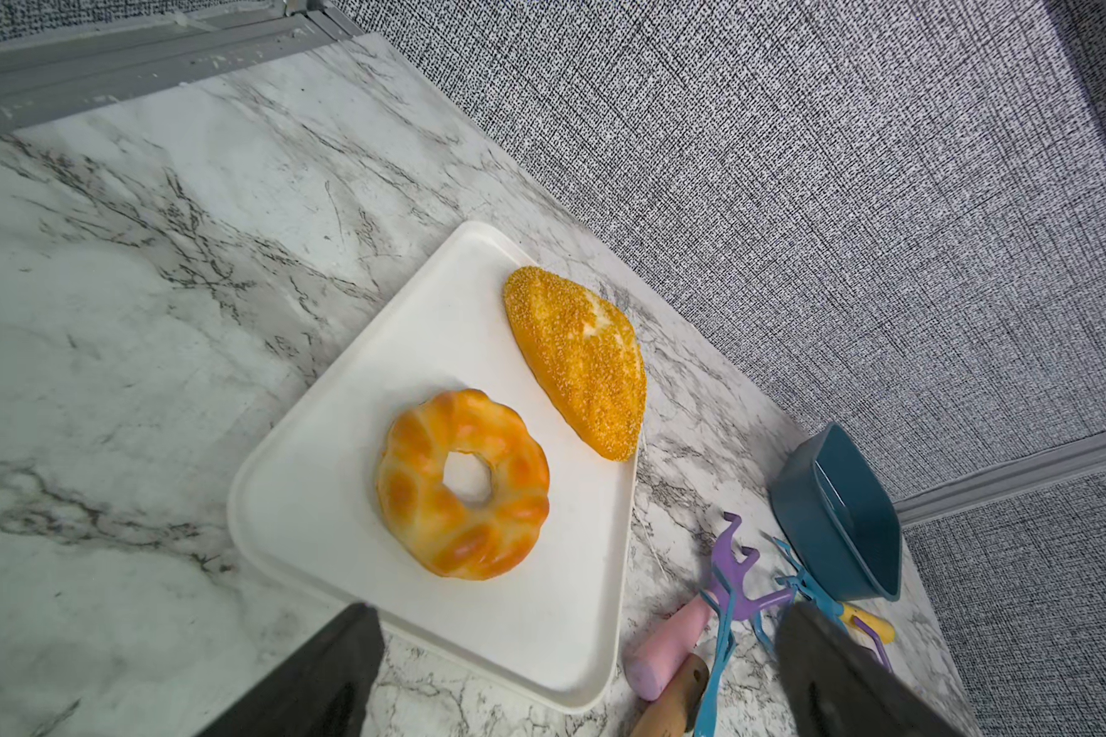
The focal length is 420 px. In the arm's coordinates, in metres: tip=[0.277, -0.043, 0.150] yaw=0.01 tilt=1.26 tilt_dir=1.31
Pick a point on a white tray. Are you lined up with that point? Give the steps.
White tray: at (527, 625)
Spot straight below the gripper: (363, 683)
Error right in the image ≈ 0.081 m
Error up in the image ≈ 0.030 m
Image right, in the arm's axes = (cos(yaw), sin(yaw)) = (cos(0.01), sin(0.01)) = (1.000, 0.010)
Image up, in the arm's axes = (-sin(yaw), cos(yaw)) = (-0.010, 1.000)
Move = error right × image right + error up × image up = 0.081 × (1.000, 0.010) + 0.030 × (-0.010, 1.000) = (0.081, 0.031) m
Target = tip + move = (0.277, -0.043) + (0.081, 0.031) = (0.358, -0.012) m
Length of the move = √(0.081² + 0.031²) = 0.087 m
Lined up (within 0.02 m)? 0.087 ≥ 0.02, so no
